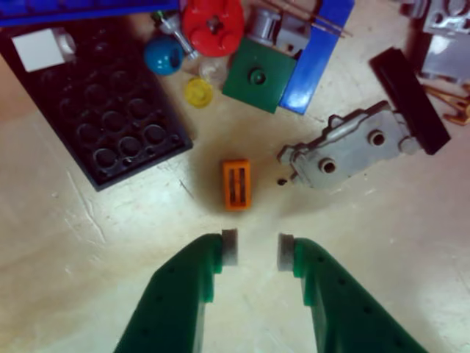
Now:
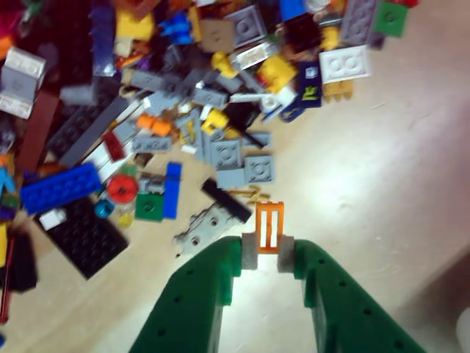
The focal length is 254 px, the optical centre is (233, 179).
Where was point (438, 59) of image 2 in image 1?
out of view
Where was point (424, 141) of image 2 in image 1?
out of view
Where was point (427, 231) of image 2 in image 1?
out of view
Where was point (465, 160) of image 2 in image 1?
out of view
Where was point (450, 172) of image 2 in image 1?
out of view
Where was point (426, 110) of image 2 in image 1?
out of view
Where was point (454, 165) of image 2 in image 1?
out of view
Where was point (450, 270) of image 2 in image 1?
out of view
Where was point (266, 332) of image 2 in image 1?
out of view
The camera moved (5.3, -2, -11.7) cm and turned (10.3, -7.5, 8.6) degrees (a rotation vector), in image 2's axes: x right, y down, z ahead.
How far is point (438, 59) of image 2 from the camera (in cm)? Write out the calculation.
Same point in image 1: out of view, so can't triangulate
Depth by eye ≈ 16.8 cm
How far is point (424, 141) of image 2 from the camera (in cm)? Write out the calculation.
Same point in image 1: out of view, so can't triangulate
Depth by eye ≈ 18.0 cm
